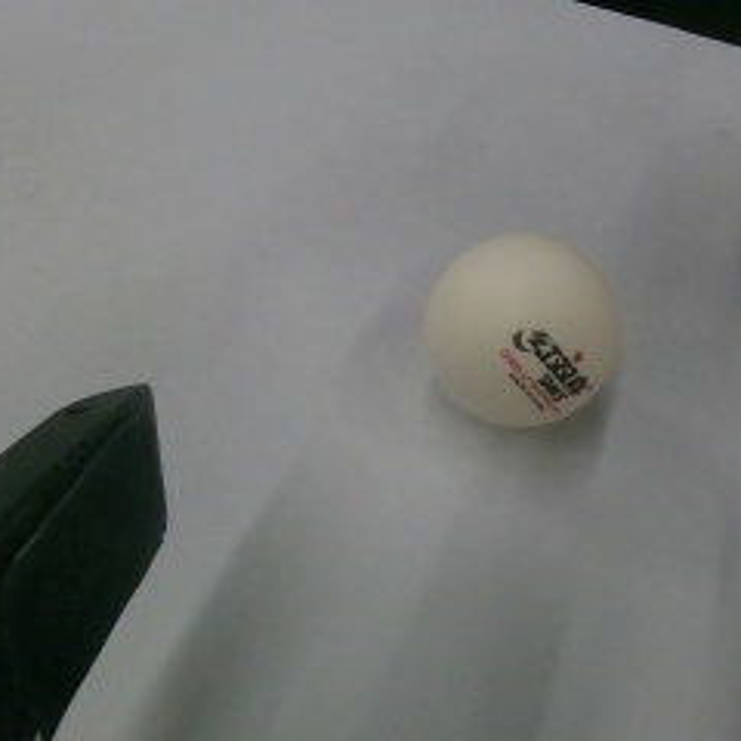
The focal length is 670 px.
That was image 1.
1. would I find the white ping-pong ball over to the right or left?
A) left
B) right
B
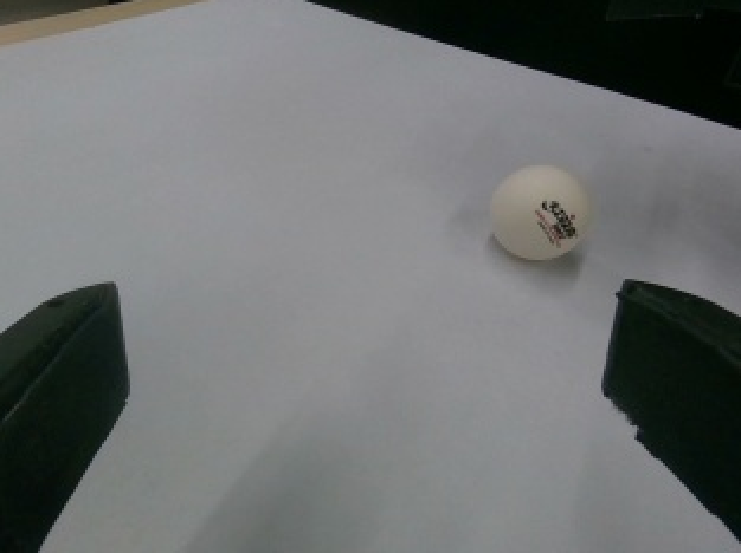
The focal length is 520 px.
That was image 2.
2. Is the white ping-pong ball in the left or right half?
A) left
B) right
B
